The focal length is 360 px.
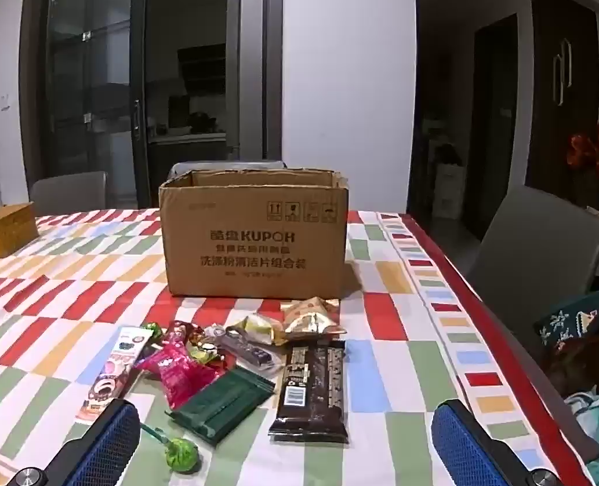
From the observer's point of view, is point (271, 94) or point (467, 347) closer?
point (467, 347)

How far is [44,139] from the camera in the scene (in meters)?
1.742

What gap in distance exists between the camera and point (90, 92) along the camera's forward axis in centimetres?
164.8

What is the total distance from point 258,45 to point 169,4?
1253 mm

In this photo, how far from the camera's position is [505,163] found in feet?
8.646

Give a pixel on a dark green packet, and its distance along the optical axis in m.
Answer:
[222, 403], 0.277 m

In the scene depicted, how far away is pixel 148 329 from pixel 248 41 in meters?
1.676

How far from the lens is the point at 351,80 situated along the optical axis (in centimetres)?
148.0

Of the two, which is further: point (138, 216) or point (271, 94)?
point (271, 94)

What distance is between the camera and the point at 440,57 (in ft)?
10.951

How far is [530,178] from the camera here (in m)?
2.233

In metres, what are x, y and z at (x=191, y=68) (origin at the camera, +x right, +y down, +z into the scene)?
(-0.953, -1.630, 2.886)

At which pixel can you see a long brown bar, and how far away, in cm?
[312,388], 29.2 cm

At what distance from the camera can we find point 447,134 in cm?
360.7

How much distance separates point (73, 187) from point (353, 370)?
1.070 meters

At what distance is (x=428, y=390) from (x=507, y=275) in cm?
64.2

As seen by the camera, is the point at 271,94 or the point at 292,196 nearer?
the point at 292,196

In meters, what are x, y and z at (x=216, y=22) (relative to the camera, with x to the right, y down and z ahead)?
(-0.605, -1.733, 2.333)

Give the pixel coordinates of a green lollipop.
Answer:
[182, 453]

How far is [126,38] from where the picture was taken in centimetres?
154.0
